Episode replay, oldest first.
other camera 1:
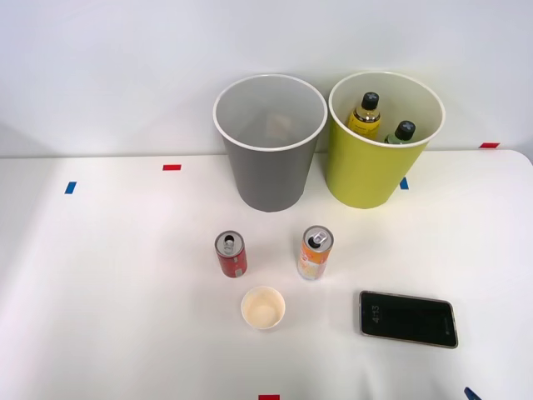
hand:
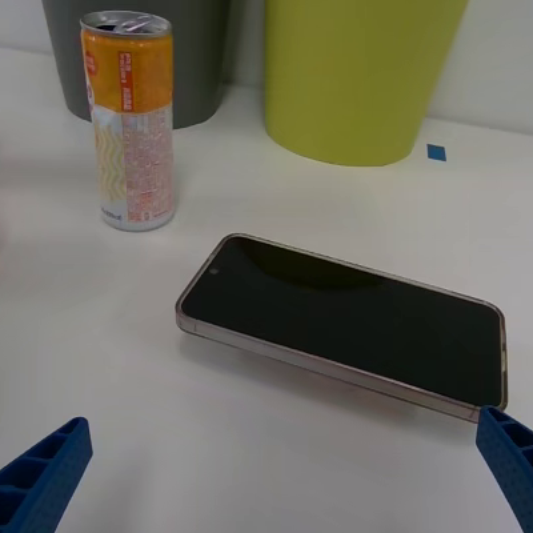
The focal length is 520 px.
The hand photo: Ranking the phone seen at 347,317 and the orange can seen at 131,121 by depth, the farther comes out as the orange can.
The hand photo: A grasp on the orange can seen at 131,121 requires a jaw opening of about 2 in.
